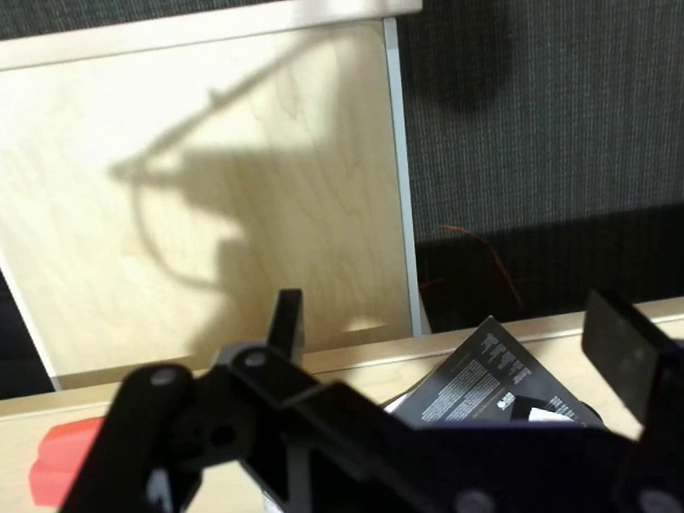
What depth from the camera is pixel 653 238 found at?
1200mm

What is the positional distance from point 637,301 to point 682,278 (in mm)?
113

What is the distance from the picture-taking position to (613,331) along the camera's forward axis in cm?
14.3

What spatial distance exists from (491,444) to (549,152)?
113.6cm

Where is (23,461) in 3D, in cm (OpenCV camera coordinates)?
(-26.7, 17.2, 44.3)

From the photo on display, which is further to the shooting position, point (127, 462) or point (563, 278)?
point (563, 278)

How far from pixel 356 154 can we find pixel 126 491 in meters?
0.354

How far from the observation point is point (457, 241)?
3.931 ft

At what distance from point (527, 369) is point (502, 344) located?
0.028 metres

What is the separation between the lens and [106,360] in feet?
1.589

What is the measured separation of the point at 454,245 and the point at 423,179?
0.176m

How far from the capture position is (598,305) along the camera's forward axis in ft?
0.500

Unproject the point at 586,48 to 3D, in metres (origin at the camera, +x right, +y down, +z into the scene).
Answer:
(0.484, -0.413, 1.031)

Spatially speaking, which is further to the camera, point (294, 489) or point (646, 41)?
point (646, 41)

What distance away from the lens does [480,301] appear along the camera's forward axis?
1265mm

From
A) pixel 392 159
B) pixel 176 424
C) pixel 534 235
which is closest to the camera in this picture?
pixel 176 424

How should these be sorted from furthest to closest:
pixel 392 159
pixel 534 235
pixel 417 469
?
pixel 534 235
pixel 392 159
pixel 417 469

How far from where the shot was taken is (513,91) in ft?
3.490

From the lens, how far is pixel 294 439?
95 millimetres

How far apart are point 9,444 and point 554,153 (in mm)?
1069

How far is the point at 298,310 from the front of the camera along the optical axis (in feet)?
0.465

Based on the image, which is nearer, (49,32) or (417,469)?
(417,469)

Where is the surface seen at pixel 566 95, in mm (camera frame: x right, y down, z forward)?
(461, -330, 1068)
